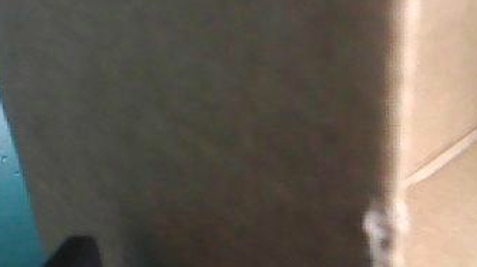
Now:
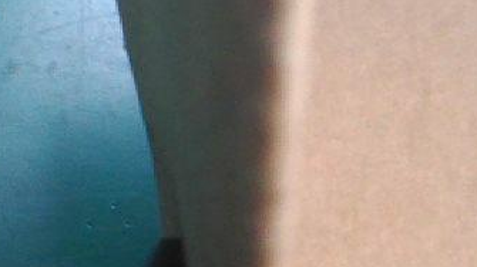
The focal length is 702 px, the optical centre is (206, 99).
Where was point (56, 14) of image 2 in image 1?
out of view
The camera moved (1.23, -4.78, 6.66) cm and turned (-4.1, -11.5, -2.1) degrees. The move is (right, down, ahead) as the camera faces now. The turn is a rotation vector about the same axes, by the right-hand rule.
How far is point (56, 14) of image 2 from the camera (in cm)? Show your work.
Same point in image 1: out of view, so can't triangulate
Depth: about 32.8 cm
